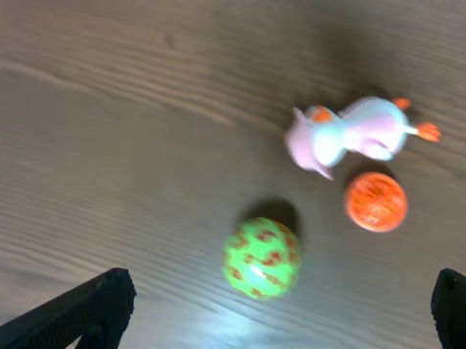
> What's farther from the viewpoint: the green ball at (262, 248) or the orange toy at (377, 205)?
I'd go with the orange toy.
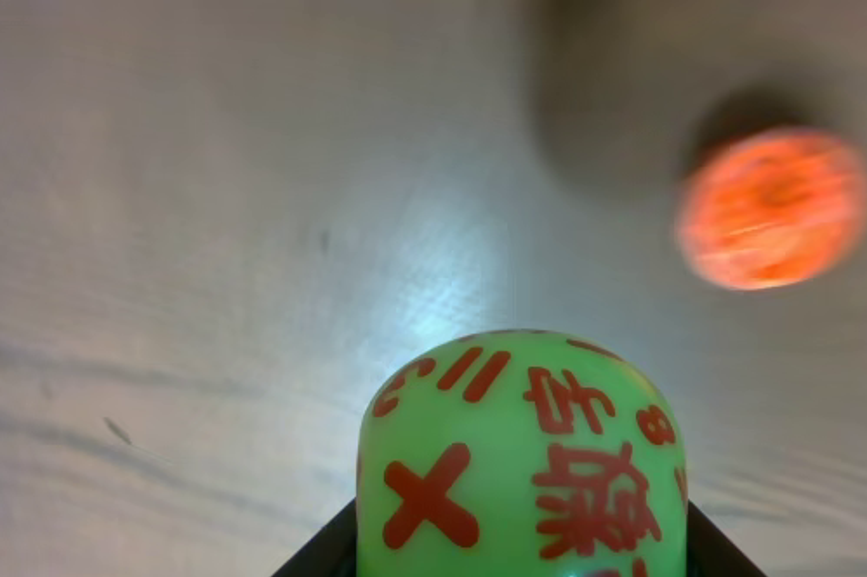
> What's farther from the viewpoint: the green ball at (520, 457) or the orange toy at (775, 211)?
I'd go with the orange toy.
